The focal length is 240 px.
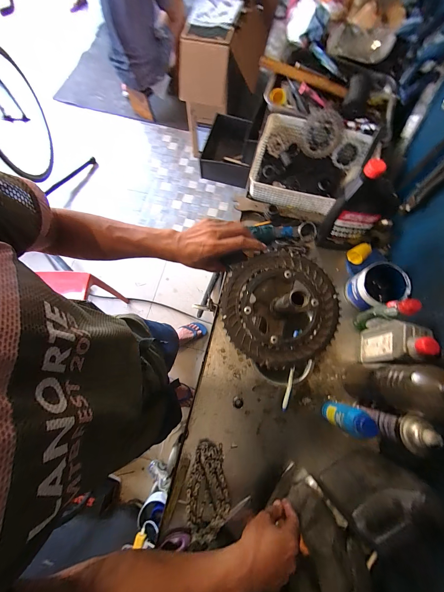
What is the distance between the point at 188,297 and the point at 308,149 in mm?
1021

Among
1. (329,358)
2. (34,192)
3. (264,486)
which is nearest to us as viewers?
(34,192)

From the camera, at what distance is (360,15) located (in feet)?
2.902

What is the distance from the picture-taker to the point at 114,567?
1.068 feet

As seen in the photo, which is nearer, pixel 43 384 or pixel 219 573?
pixel 43 384

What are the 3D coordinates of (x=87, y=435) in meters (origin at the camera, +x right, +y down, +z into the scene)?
(-0.263, 0.274, 0.461)

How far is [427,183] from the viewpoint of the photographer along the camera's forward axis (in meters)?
0.542

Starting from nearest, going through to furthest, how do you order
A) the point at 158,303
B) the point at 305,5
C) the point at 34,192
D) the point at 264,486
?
the point at 34,192, the point at 264,486, the point at 305,5, the point at 158,303

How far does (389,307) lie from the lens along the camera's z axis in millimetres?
491

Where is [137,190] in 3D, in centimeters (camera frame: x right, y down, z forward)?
(-63.8, -79.9, 178.3)

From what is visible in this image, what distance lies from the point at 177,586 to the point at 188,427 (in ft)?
0.760

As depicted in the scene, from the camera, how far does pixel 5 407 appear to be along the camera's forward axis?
0.624 feet

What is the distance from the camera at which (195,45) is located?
3.945 feet

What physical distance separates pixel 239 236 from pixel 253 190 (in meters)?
0.361

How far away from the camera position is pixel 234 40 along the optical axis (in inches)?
47.70

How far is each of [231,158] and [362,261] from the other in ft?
2.830

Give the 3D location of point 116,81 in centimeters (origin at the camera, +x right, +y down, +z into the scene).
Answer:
(-85.0, -172.5, 189.2)

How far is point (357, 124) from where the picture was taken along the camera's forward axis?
0.677 m

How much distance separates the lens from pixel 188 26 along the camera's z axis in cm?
121.4

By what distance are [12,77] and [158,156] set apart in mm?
882

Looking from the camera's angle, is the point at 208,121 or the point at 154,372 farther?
the point at 208,121

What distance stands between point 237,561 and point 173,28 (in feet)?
8.208

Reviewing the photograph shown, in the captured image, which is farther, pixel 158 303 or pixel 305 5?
pixel 158 303
